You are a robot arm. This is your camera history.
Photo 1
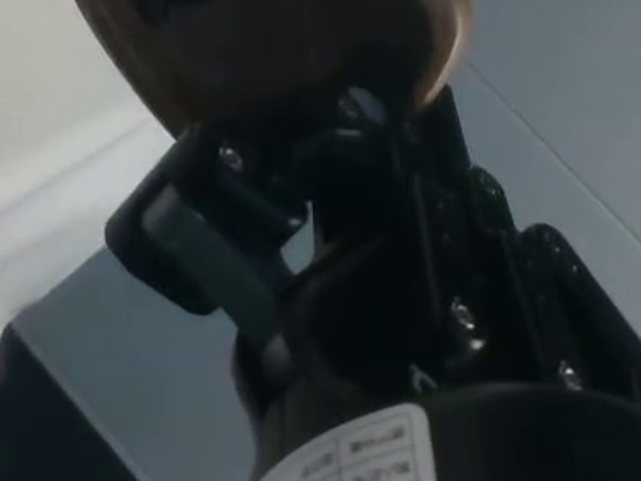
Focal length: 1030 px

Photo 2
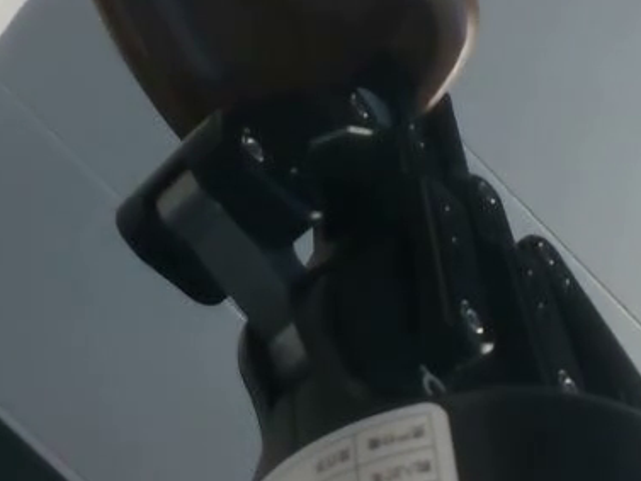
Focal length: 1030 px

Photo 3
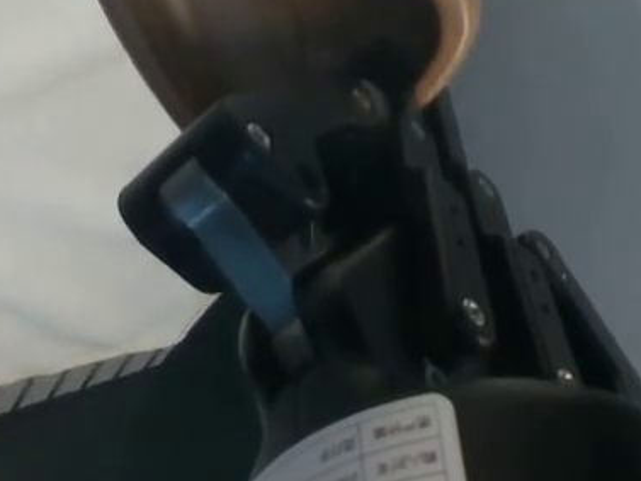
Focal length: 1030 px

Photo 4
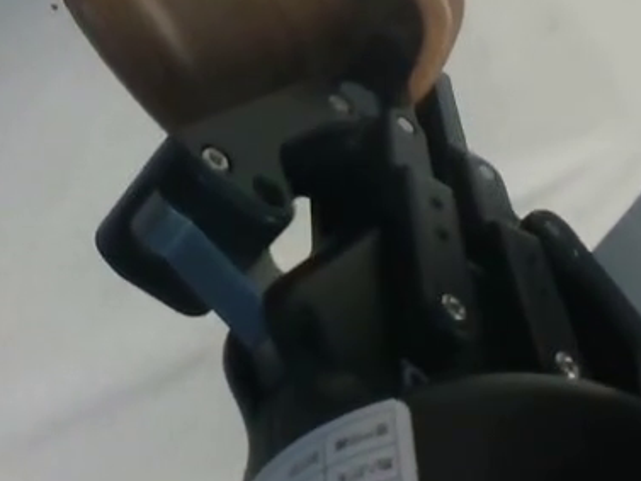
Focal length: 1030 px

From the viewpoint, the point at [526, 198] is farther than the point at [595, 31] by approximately eight centimetres.
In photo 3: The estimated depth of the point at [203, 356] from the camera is one hundred nineteen centimetres.
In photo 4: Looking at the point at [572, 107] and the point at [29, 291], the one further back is the point at [572, 107].
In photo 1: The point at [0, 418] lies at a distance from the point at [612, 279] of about eighty-six centimetres.
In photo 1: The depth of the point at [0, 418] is one hundred forty-seven centimetres.
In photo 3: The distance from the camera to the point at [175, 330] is one hundred twelve centimetres.
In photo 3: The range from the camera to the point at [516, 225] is one hundred forty-five centimetres.
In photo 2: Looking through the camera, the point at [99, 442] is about one hundred fifty-two centimetres away.
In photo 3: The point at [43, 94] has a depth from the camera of fifty-eight centimetres.
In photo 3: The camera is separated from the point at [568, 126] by one hundred thirty-five centimetres.
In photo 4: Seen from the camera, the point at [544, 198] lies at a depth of fifty-five centimetres.
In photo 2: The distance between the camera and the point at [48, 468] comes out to one hundred fifty-three centimetres.
